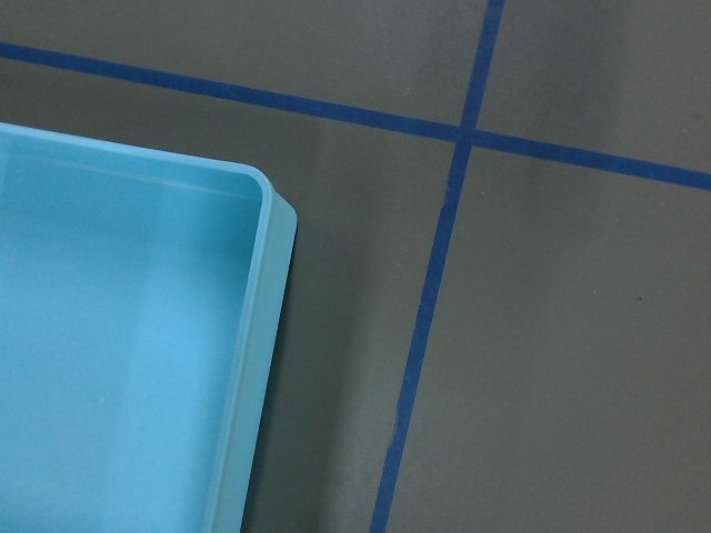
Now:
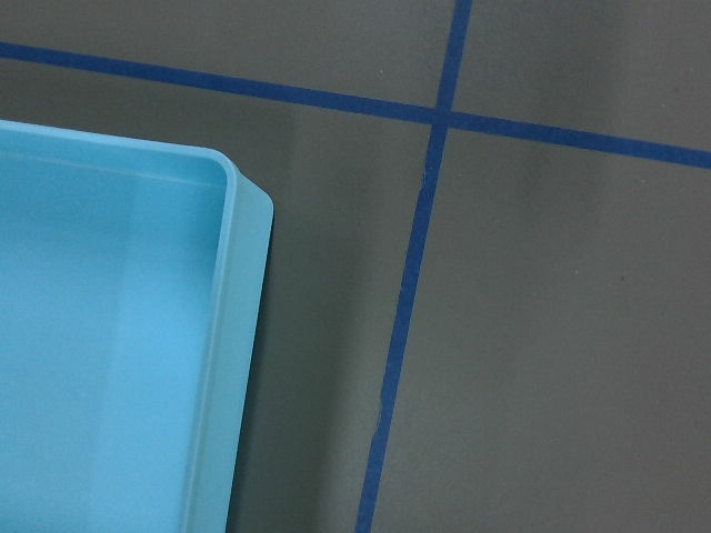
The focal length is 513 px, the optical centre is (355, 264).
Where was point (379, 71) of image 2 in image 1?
[405, 88]
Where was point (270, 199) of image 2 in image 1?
[294, 211]
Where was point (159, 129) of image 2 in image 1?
[186, 138]
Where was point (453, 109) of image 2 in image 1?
[478, 128]
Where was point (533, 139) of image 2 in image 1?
[555, 159]
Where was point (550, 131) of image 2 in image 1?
[572, 152]
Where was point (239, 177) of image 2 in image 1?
[273, 193]
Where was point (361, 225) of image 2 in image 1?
[383, 239]
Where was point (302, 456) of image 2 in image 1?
[318, 465]
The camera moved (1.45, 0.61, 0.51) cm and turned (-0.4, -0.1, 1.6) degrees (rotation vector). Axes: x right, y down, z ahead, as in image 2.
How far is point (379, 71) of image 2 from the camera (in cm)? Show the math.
In image 1: (405, 88)
Lens distortion: small
Corrected for the turn = (405, 88) rotated by (0.4, 0.1, -1.6) degrees = (401, 83)
Shift in x = 401 - 379 = 22 px
Pixels from centre = 401 - 355 = 46 px
Depth = (focal length * move right - pixels from centre * move ahead) / shift = (513 * 1.45 - 46 * 0.51) / 22 = (743.85 - 23.46) / 22 = 720.39 / 22 = 32.7 cm
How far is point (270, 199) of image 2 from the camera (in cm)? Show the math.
In image 1: (294, 211)
Lens distortion: small
Corrected for the turn = (294, 211) rotated by (0.4, 0.1, -1.6) degrees = (293, 209)
Shift in x = 293 - 270 = 23 px
Pixels from centre = 293 - 355 = -62 px
Depth = (focal length * move right - pixels from centre * move ahead) / shift = (513 * 1.45 - (-62) * 0.51) / 23 = (743.85 - (-31.62)) / 23 = 775.47 / 23 = 33.7 cm
